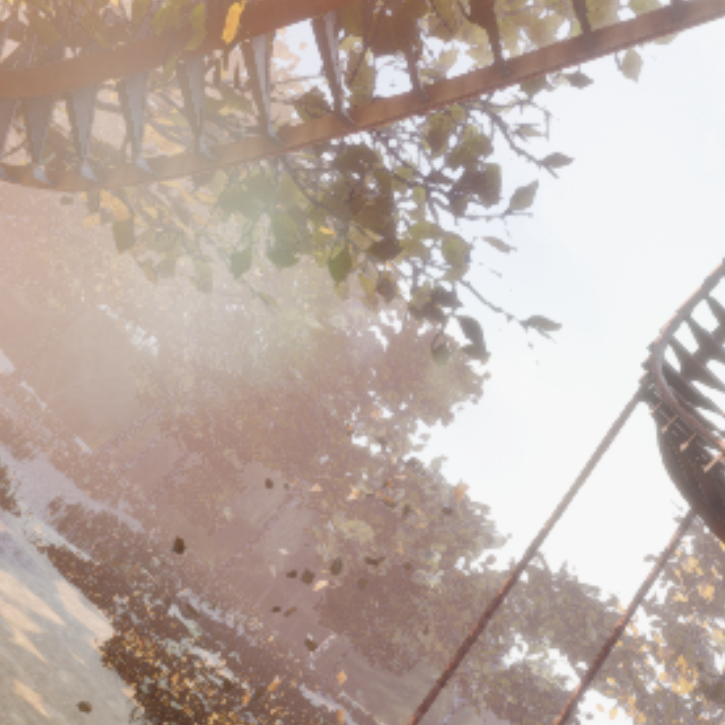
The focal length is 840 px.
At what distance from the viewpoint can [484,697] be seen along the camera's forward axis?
6644 cm

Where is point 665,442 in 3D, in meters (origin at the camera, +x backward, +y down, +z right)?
(-15.30, 1.48, 5.68)

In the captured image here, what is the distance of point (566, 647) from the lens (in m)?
66.0

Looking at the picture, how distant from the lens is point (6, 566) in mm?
25218

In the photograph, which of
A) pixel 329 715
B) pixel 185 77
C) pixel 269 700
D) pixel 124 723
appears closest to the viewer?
pixel 185 77

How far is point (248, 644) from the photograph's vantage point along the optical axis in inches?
1798

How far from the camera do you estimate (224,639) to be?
41779 mm

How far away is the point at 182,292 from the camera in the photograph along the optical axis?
2531 inches

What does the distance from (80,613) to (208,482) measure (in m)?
44.6

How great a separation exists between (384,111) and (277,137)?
1.31m

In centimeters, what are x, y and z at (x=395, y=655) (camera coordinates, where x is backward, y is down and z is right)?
(-5277, 1835, 227)

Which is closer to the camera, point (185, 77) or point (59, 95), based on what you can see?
point (185, 77)

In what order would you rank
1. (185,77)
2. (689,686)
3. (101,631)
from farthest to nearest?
(689,686), (101,631), (185,77)

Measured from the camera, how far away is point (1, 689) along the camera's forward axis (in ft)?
53.9

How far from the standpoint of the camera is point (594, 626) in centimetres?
6409

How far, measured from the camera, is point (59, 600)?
26013 millimetres

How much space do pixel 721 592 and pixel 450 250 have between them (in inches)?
2398

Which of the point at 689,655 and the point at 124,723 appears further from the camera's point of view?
the point at 689,655

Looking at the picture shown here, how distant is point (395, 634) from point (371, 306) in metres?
41.8

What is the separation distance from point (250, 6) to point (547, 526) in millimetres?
9826

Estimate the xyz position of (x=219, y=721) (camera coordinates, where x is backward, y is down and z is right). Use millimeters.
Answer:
(-25111, 10551, -4105)

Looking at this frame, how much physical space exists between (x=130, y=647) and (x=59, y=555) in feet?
24.1

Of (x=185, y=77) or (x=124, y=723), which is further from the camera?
(x=124, y=723)
